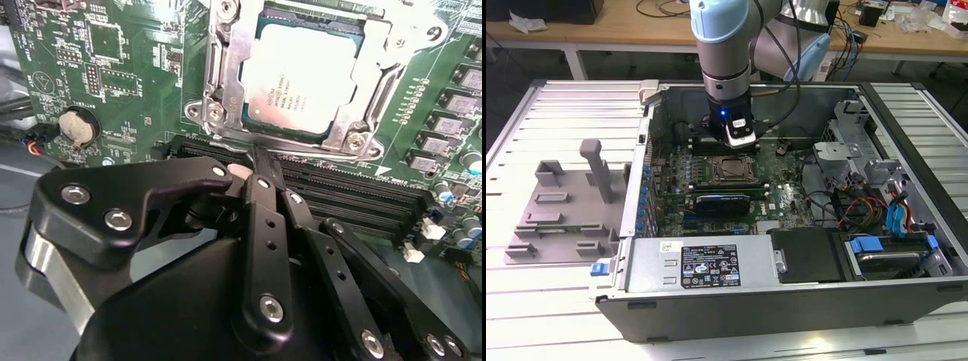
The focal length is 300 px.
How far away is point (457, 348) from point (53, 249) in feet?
0.350

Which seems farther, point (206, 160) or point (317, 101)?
point (317, 101)

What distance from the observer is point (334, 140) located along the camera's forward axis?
146mm

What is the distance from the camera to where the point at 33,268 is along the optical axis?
0.074 m

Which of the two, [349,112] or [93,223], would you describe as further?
[349,112]

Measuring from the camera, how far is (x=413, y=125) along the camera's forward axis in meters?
0.142

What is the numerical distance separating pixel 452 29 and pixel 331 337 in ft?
0.408

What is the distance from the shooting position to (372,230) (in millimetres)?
182

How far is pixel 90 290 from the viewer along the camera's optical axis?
0.063 meters

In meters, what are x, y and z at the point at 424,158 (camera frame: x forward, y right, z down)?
(0.143, 0.090, -0.010)

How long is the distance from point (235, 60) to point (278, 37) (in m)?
0.021

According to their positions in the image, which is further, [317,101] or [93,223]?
[317,101]

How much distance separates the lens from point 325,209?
179 mm

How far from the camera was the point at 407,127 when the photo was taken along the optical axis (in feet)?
0.467

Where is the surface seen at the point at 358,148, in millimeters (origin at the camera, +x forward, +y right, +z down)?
(147, 59, -15)

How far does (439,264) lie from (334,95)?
13.5 centimetres

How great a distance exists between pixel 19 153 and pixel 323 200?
210mm

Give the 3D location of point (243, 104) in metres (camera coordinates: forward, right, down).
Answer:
(0.143, 0.002, -0.036)

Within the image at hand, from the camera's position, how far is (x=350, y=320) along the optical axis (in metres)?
0.069

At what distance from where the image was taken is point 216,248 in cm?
8.3

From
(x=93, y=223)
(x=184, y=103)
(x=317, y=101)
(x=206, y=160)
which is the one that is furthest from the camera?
(x=184, y=103)

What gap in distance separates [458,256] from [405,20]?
0.489ft

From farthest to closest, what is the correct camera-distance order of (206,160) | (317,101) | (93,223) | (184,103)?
(184,103), (317,101), (206,160), (93,223)
